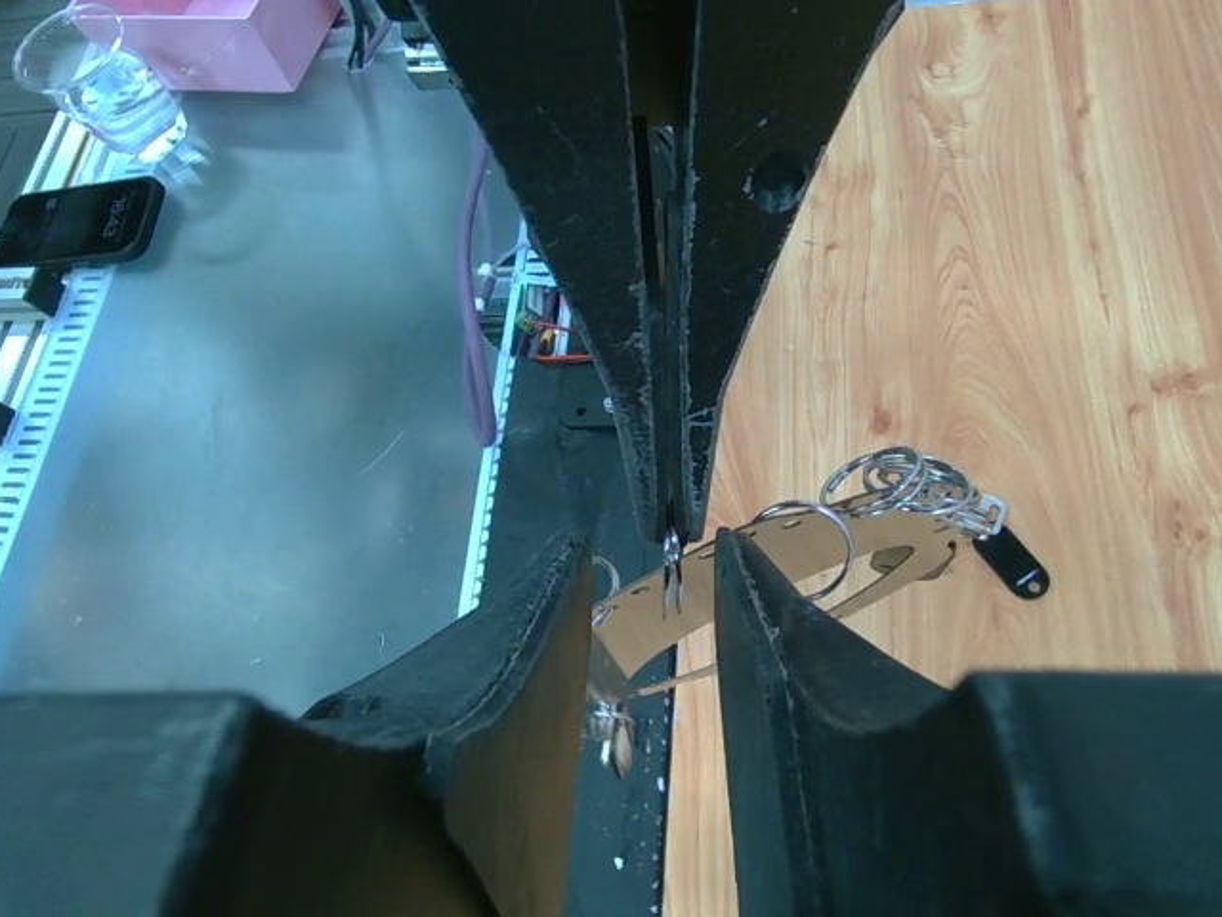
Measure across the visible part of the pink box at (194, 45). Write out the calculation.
Actual size: about 14.9 cm
Edge pixels: (126, 45), (319, 45)
Size in the image = 319 - 126 = 193 px
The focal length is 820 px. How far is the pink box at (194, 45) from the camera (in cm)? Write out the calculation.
Depth = focal length * actual size / size in the image = 820 * 14.9 / 193 = 63.3 cm
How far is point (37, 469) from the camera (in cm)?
58.4
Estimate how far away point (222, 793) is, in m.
0.033
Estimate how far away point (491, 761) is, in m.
0.066
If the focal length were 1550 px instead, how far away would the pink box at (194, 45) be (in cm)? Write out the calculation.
Depth = focal length * actual size / size in the image = 1550 * 14.9 / 193 = 119.7 cm
